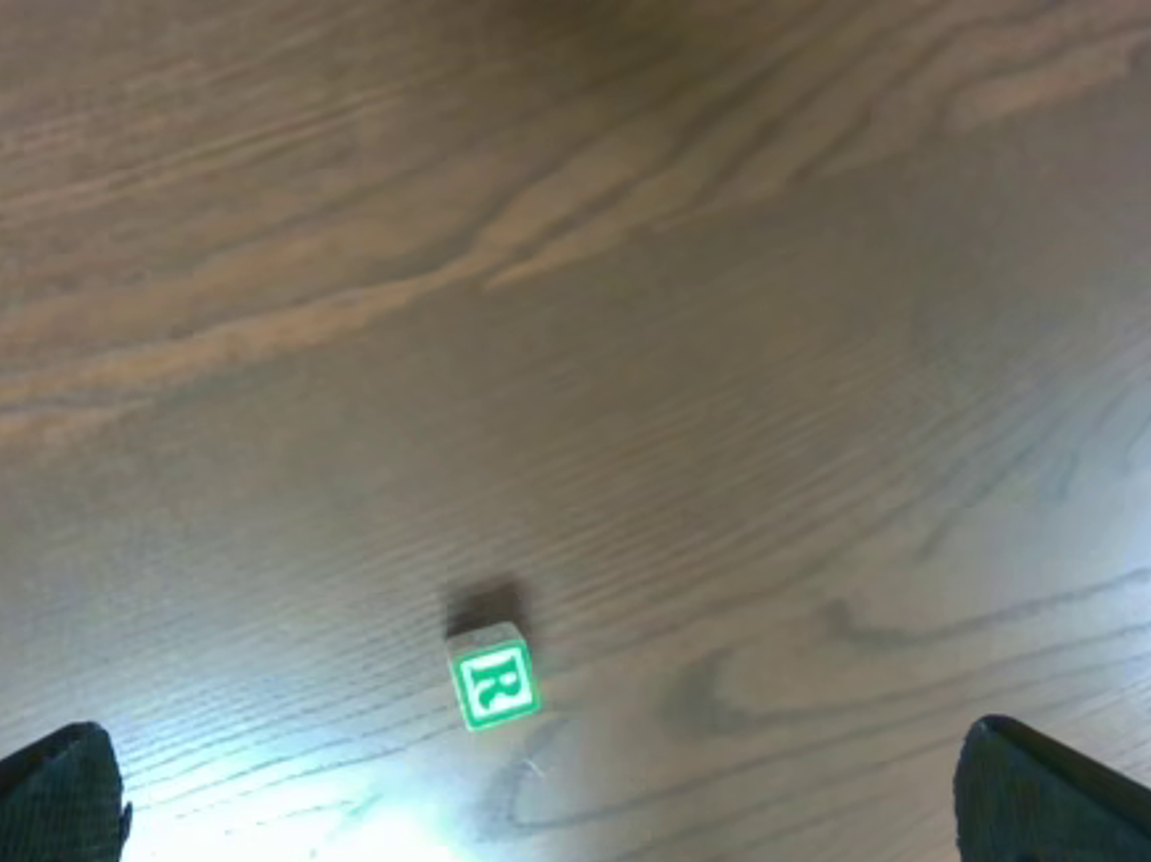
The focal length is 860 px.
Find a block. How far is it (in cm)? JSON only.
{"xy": [498, 696], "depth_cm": 33.2}
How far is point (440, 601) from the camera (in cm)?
35.7
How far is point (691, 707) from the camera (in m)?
0.378
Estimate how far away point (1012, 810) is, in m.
0.081
